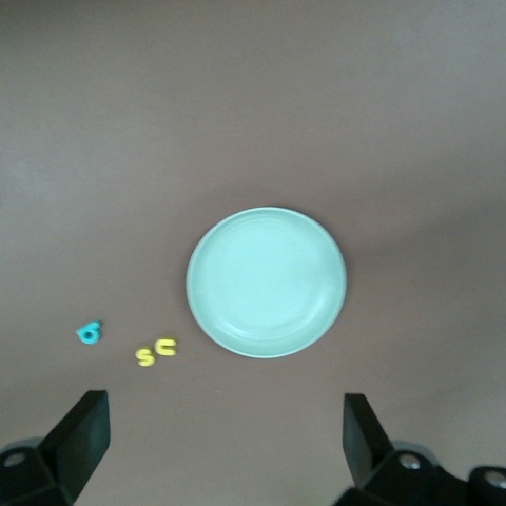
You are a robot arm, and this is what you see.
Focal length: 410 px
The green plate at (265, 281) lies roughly 14.7 inches from the fingertips.
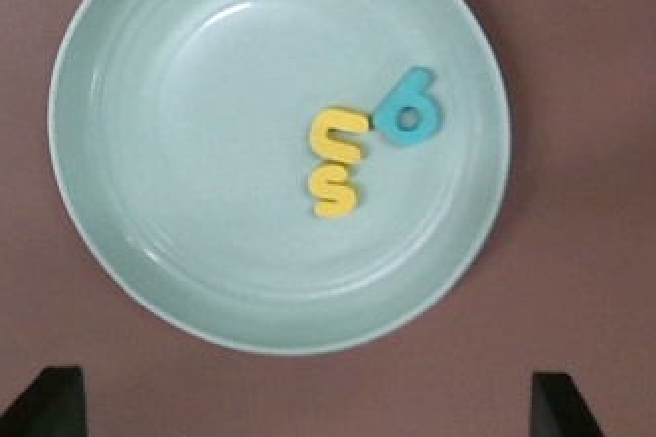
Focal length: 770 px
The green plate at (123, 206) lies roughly 8.5 inches from the fingertips.
